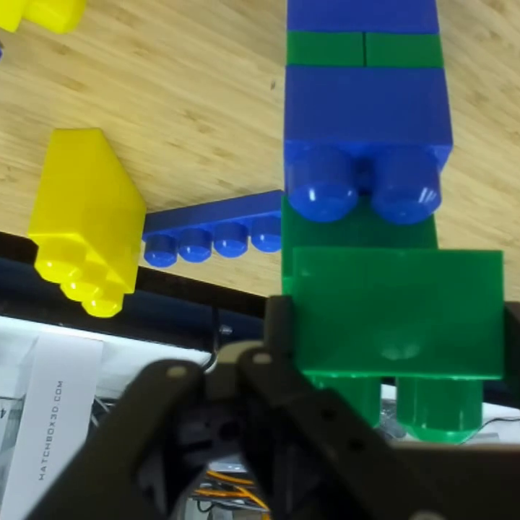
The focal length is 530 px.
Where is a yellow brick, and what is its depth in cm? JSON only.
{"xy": [90, 208], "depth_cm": 32.3}
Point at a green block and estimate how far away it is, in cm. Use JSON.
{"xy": [408, 51], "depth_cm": 21.6}
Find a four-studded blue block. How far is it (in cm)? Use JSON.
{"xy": [232, 222], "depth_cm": 40.4}
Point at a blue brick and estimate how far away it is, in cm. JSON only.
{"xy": [366, 114], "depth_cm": 20.3}
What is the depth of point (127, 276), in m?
0.368
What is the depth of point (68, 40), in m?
0.271
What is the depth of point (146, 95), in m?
0.306
